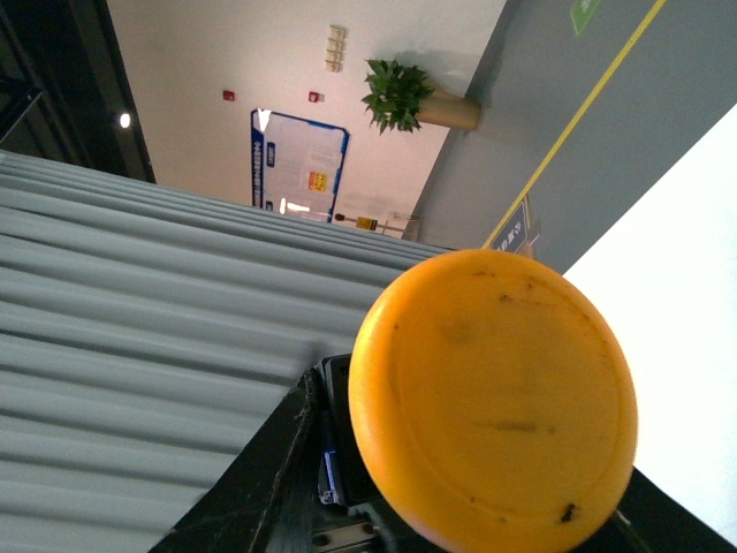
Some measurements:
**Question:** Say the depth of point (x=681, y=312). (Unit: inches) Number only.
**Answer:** 17.0

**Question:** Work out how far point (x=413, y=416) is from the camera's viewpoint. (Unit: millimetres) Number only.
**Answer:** 57

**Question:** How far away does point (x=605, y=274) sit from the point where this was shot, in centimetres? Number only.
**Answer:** 56.7

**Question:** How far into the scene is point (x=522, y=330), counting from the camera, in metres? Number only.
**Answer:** 0.062

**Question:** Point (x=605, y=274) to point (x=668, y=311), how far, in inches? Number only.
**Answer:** 4.9

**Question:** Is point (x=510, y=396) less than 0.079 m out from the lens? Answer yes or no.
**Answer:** yes

